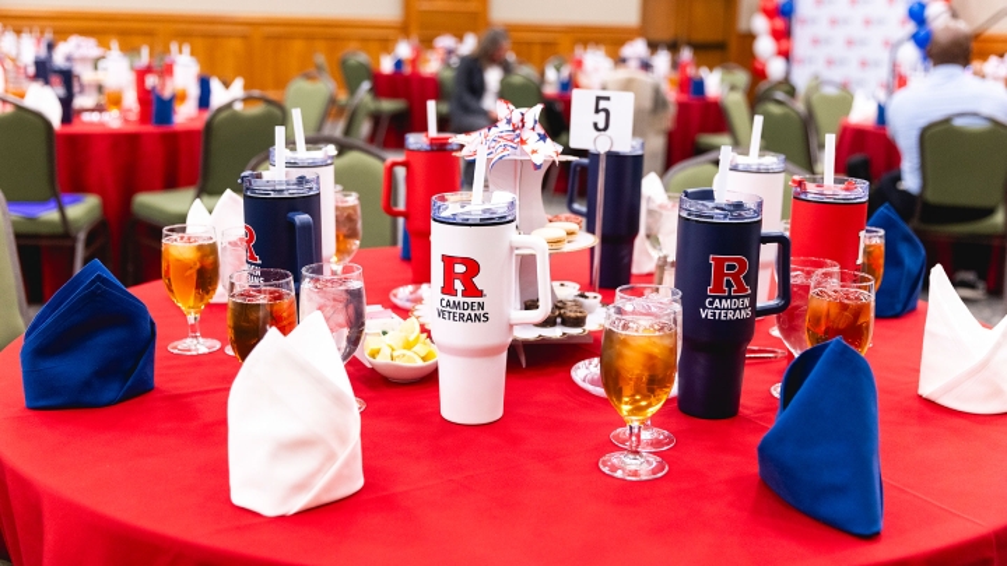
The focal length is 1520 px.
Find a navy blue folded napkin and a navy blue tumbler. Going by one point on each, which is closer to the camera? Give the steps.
Navy blue folded napkin: pixel (827, 440), depth ≈ 159.6 cm
Navy blue tumbler: pixel (722, 295), depth ≈ 176.5 cm
Comparison: 159.6 < 176.5
Answer: navy blue folded napkin
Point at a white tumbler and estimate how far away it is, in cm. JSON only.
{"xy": [477, 299], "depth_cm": 173.0}
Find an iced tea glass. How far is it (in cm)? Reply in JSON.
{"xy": [638, 376], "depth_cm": 164.2}
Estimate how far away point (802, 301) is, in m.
1.905
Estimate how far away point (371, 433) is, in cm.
177.6
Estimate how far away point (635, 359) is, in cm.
164.0
